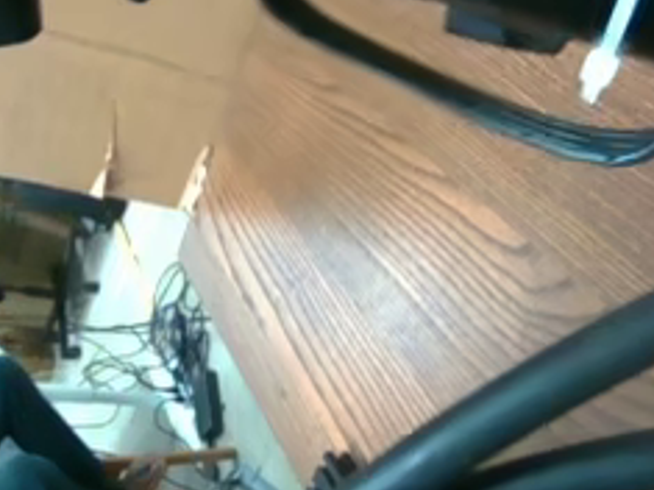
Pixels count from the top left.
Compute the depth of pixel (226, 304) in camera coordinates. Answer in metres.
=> 0.862 m
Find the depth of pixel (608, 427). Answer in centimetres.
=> 47.1 cm
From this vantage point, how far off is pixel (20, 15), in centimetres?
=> 11.7 cm
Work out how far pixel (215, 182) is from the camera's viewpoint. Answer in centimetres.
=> 93.0 cm
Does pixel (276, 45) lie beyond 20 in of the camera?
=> Yes
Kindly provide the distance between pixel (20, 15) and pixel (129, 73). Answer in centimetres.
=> 79.3 cm
